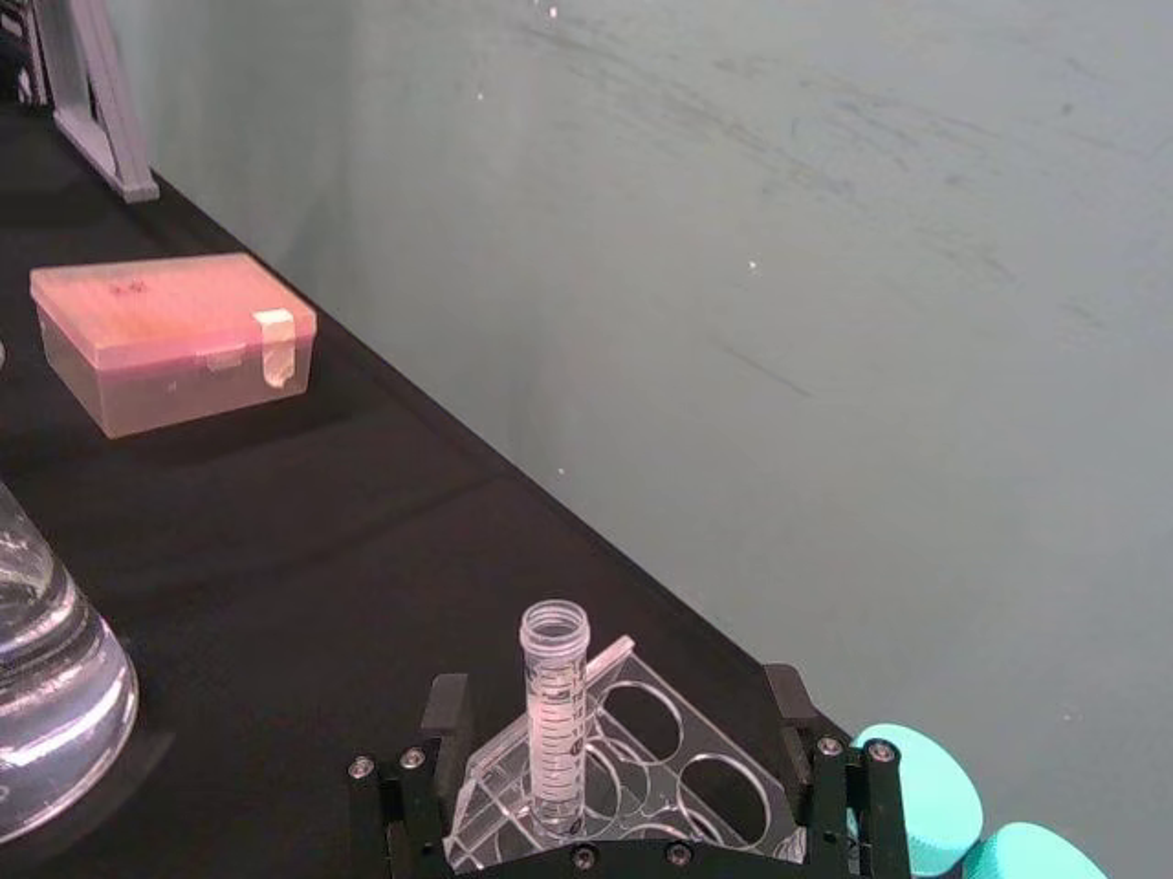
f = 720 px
The distance from the camera to the test tube comes out to 19 cm.
